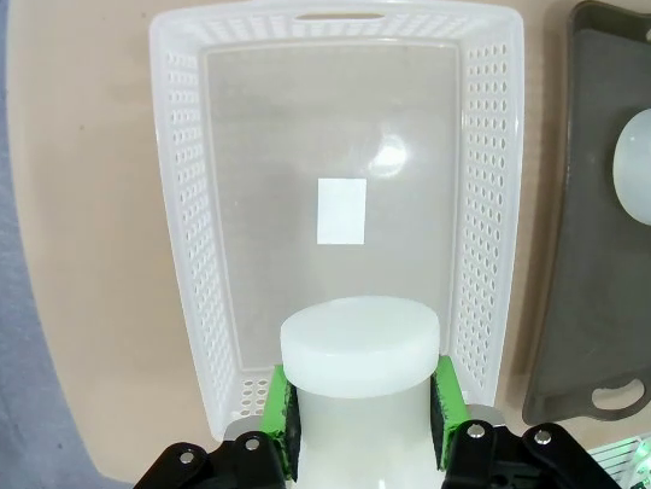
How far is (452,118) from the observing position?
30.7cm

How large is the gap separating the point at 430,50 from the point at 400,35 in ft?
0.089

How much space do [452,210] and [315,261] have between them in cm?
11.3

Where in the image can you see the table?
(82, 210)

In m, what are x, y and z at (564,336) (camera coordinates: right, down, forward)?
(0.228, 0.086, 0.368)

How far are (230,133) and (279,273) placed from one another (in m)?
0.111

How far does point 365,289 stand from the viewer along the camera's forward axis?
1.118ft

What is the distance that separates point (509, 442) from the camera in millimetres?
101

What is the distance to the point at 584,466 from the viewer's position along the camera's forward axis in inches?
3.24

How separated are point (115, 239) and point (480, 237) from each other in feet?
0.896

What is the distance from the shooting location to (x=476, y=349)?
0.312 meters

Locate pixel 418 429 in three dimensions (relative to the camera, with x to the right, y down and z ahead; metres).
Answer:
(0.029, 0.058, 0.128)

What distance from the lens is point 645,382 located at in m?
0.396

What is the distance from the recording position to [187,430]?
0.372 meters

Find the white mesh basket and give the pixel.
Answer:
(183,210)

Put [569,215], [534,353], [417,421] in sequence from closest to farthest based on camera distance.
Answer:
1. [417,421]
2. [569,215]
3. [534,353]

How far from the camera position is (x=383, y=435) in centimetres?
12.3

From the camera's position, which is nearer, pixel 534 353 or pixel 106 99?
pixel 106 99

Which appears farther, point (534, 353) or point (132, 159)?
point (534, 353)
